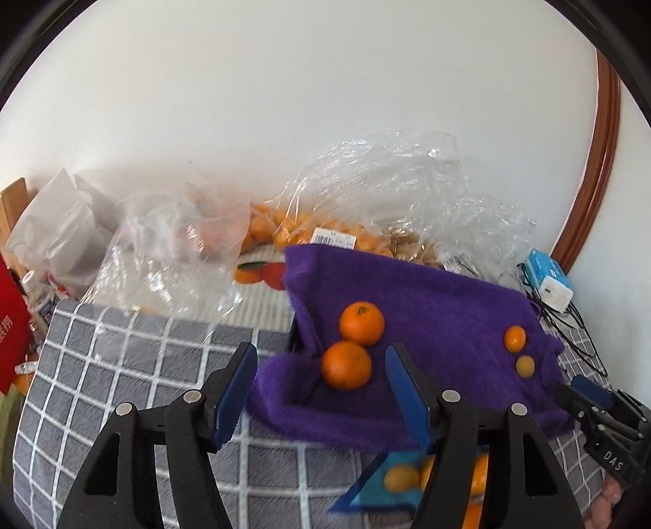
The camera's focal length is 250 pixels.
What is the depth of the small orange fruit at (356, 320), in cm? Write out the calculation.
Real size ≈ 4.1 cm
Edge pixels: (341, 314), (383, 331)
Size in pixels = √((383 − 341)² + (331 − 314)²) = 45 px
Distance = focal length × real size ÷ size in pixels = 250 × 4.1 ÷ 45 = 22.8 cm
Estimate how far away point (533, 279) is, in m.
0.395
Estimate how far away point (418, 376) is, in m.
0.082
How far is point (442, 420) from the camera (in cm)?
6.1
